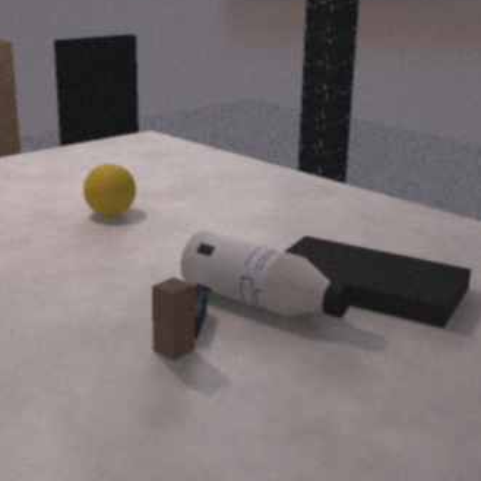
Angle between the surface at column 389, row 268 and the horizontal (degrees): 0
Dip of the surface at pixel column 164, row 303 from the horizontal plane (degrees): 90
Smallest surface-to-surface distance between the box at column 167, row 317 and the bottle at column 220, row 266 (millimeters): 78
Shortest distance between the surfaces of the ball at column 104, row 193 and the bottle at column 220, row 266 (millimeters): 194
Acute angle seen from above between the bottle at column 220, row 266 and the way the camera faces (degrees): 56
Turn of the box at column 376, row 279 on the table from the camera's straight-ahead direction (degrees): 62
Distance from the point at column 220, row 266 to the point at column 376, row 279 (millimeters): 150
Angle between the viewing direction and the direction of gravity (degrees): 69
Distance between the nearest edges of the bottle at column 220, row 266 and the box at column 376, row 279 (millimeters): 10
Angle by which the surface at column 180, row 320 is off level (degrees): 90
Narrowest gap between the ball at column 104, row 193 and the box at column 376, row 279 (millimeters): 229
